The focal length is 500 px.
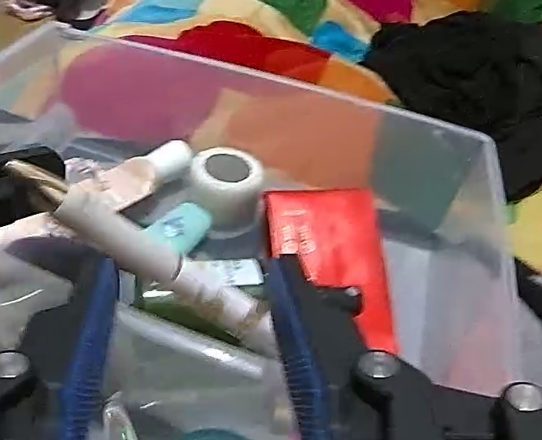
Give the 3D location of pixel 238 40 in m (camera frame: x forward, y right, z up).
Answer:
(0.508, -0.032, 0.189)

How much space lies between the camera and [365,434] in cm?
7.2

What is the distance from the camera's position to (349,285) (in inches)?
8.89

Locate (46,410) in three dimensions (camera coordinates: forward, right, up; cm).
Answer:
(6.6, -3.2, -3.0)

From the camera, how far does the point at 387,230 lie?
0.284m

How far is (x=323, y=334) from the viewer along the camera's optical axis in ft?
0.303

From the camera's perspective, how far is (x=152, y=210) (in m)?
0.266

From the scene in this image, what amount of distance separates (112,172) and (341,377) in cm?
20.7

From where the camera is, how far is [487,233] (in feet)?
0.652

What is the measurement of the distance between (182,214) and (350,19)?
21.53 inches

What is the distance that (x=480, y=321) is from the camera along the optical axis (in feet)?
0.582

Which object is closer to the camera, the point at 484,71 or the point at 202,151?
the point at 202,151

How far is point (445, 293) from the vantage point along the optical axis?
23.2cm

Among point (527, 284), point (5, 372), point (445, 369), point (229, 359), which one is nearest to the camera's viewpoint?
point (5, 372)

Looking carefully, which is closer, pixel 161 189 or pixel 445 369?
pixel 445 369

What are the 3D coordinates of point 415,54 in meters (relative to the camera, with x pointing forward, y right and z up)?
(0.580, 0.183, 0.195)

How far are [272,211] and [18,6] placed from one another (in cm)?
92.8

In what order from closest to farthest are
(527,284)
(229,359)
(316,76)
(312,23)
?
(229,359) → (527,284) → (316,76) → (312,23)

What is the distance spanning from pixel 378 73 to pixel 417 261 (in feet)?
1.144

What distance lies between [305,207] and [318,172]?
35 millimetres

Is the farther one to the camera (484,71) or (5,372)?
(484,71)

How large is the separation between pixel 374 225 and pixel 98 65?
175 mm

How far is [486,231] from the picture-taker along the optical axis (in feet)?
0.658
